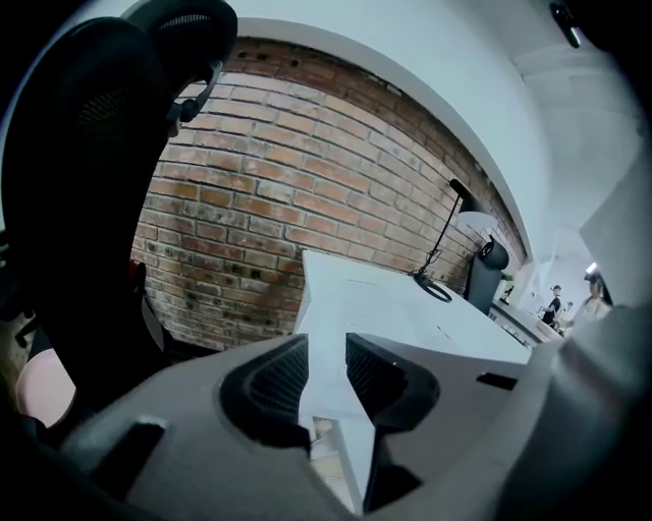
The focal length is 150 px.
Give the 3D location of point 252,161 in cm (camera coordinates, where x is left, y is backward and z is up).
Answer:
(23.0, -40.5, 31.2)

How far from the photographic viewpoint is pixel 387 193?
1.758 ft

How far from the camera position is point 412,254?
666 mm

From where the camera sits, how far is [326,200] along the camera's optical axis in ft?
1.648

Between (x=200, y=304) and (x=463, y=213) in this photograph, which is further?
(x=200, y=304)

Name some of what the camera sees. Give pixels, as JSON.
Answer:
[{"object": "table", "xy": [409, 305]}]

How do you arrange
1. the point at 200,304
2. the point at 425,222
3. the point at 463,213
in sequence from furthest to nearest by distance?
the point at 425,222, the point at 200,304, the point at 463,213

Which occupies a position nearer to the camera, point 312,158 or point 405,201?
point 312,158

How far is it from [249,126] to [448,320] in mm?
863

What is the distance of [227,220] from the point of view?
0.453m

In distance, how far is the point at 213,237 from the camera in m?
0.460

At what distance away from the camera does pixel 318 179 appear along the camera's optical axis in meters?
0.471

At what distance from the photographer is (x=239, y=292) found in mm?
557

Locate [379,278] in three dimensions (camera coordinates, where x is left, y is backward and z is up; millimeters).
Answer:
(-192, -533, -63)

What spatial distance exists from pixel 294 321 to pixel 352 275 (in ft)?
1.212

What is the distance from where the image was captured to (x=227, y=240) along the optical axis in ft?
1.562

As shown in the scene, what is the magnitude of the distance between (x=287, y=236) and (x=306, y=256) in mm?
104

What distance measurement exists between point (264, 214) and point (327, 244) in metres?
0.244
